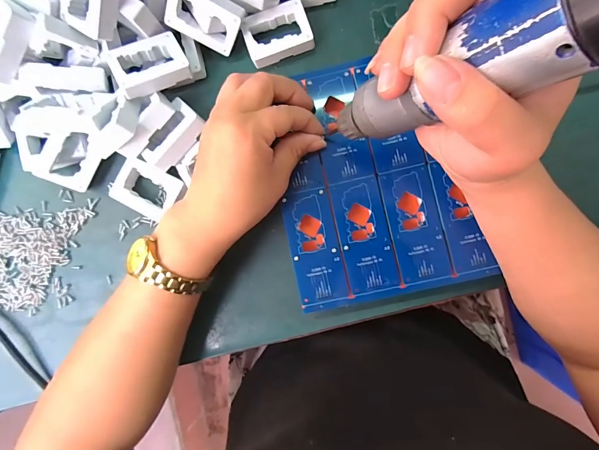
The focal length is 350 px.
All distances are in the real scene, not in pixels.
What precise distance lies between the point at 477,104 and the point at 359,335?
0.766 ft

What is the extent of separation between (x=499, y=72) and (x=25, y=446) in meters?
0.372

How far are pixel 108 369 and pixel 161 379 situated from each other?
38mm

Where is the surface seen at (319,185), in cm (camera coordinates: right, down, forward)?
(1.8, -3.2, 28.0)

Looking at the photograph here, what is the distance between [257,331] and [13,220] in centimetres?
24.5

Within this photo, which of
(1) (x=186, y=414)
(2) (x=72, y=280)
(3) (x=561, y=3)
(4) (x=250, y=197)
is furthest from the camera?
(1) (x=186, y=414)

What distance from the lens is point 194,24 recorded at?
29.0cm

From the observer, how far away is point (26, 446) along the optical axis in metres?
0.273

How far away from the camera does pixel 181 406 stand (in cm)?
110.0

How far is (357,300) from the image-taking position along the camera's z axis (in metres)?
0.277

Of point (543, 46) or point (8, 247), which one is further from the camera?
point (8, 247)

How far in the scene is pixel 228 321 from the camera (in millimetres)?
313

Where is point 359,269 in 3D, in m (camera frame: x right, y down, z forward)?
(0.048, 0.034, 0.275)

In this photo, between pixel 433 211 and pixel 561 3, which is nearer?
pixel 561 3

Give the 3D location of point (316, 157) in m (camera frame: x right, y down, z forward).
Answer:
(0.015, -0.055, 0.282)

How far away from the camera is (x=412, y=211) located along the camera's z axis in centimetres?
27.0

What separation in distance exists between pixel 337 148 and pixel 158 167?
5.73 inches

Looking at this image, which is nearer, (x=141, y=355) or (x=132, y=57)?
(x=141, y=355)

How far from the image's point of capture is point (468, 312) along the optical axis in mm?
399

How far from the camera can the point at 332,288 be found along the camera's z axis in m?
0.279

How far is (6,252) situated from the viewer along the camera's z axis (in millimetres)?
340

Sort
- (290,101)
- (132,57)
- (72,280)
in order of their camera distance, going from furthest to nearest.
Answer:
1. (72,280)
2. (132,57)
3. (290,101)

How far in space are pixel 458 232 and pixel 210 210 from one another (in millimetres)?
184
